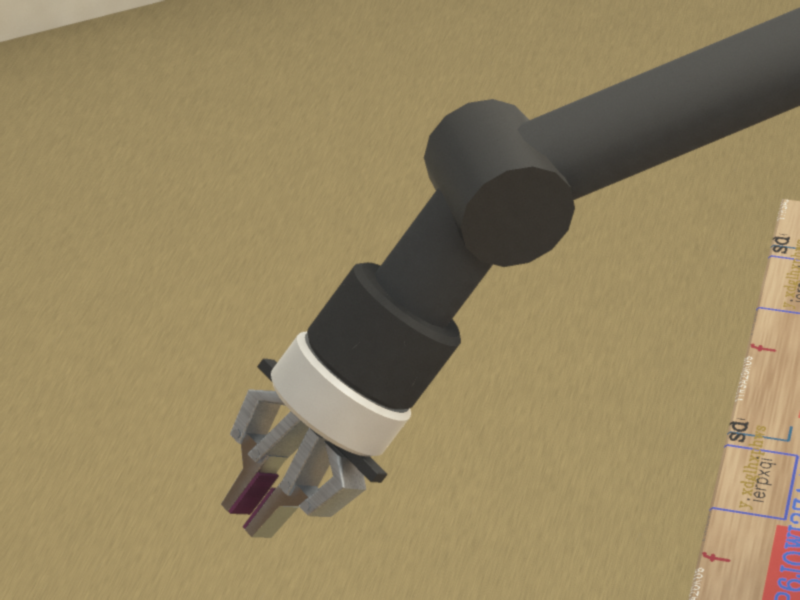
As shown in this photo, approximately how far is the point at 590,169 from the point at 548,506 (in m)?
1.632

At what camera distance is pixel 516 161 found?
1.140 metres

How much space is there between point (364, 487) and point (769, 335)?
53.8 cm

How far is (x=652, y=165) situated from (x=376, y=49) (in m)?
2.387

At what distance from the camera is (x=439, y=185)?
1.171m

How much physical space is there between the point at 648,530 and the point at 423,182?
2.342ft

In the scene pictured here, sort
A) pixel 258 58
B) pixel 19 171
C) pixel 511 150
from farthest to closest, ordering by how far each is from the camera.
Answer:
pixel 258 58 → pixel 19 171 → pixel 511 150

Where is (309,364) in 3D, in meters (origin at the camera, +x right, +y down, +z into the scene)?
(-0.042, 0.030, 1.178)

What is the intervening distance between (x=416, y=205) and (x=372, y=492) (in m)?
0.558

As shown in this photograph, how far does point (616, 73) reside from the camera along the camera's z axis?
3.479 metres

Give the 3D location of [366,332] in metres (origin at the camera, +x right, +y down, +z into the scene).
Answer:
(-0.015, 0.015, 1.167)

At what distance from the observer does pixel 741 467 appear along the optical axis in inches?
61.53

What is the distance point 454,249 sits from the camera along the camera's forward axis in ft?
3.815

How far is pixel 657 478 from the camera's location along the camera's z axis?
9.178ft

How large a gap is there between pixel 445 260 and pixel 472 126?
63 millimetres

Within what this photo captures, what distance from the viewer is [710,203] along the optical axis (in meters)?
3.225

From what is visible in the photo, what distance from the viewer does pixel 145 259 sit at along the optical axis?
313.7 cm

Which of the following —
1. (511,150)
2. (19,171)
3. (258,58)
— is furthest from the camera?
(258,58)

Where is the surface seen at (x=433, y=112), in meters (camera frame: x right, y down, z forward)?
(0.045, -0.253, 3.403)

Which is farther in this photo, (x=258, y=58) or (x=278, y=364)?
(x=258, y=58)

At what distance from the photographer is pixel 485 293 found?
3.075 metres

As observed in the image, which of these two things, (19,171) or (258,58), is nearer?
(19,171)
